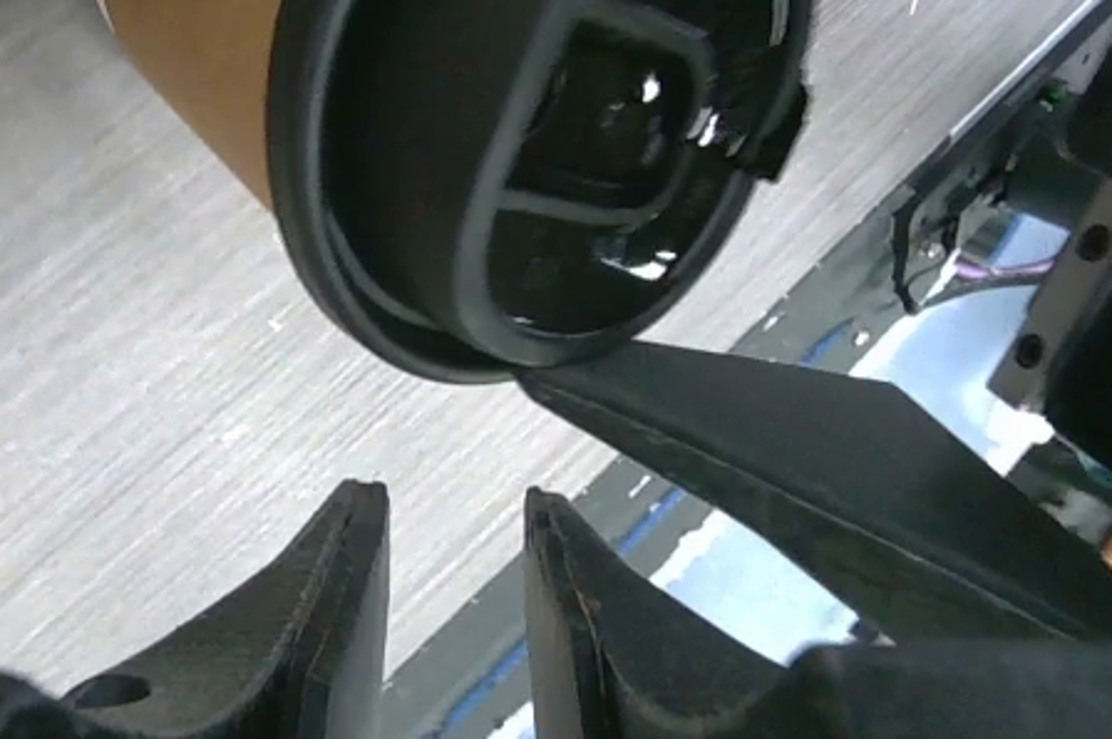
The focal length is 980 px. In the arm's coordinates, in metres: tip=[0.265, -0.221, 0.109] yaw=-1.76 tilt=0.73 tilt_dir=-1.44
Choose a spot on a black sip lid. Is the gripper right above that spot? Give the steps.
Black sip lid: at (567, 97)
Going straight down, the gripper lands at: (156, 245)
Offset right in the picture ≈ 0.016 m
Offset up in the picture ≈ 0.061 m
Picture right, in the arm's axes = (cos(yaw), sin(yaw)) = (cos(-1.76), sin(-1.76)) = (-0.188, -0.982)
Picture up, in the arm's axes = (-sin(yaw), cos(yaw)) = (0.982, -0.188)
Move = offset right * picture right + offset up * picture up = 0.016 * (-0.188, -0.982) + 0.061 * (0.982, -0.188) = (0.057, -0.027) m
New position = tip + move = (0.265, -0.221) + (0.057, -0.027) = (0.322, -0.248) m
Length of the move = sqrt(0.057^2 + (-0.027)^2) = 0.063 m
Lined up (within 0.02 m)? 0.063 >= 0.02, so no
